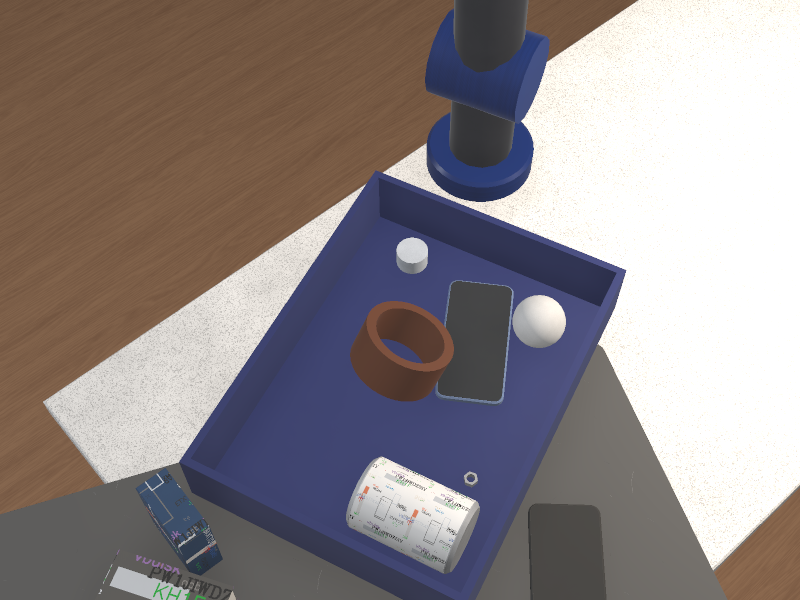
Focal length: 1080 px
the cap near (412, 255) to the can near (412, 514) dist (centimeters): 33
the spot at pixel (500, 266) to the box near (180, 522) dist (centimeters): 47
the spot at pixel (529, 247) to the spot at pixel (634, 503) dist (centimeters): 29
